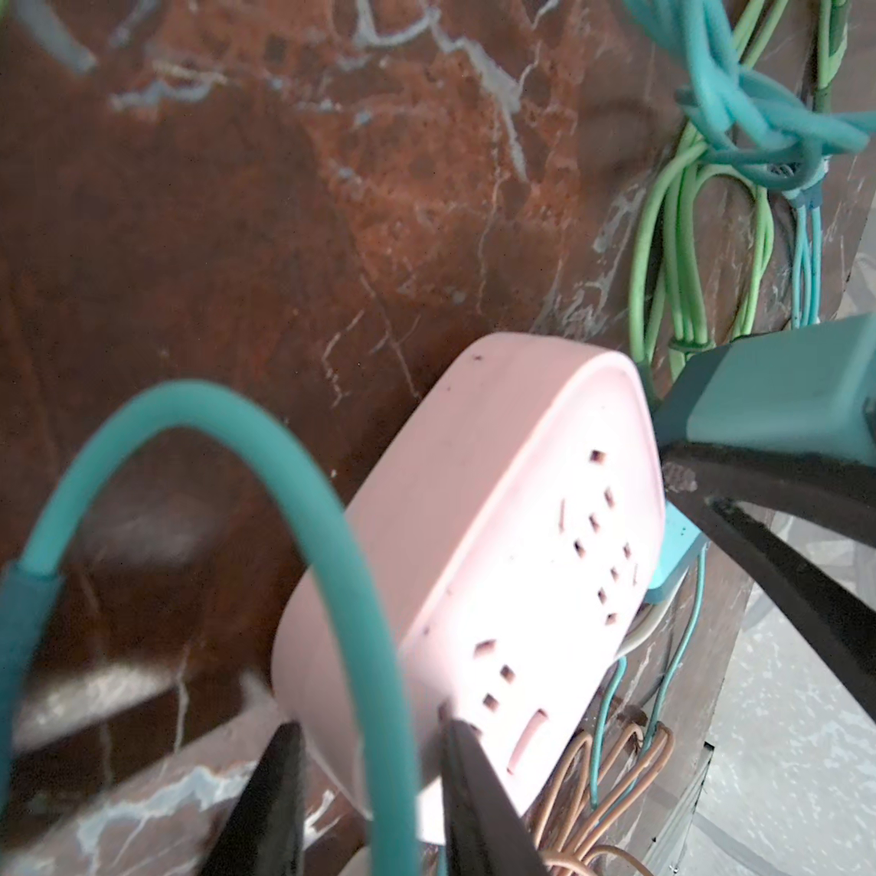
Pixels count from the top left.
As the gripper's camera sees it, which way, up or down, to aim at the pink rounded power strip located at x=507, y=505? up
Lateral offset, tool tip to the pink rounded power strip located at x=507, y=505 in cm? 2.4 to the right
How far in the gripper's pointing direction does the pink rounded power strip located at x=507, y=505 lie beyond the fingertips in cm? Number only. 1.3
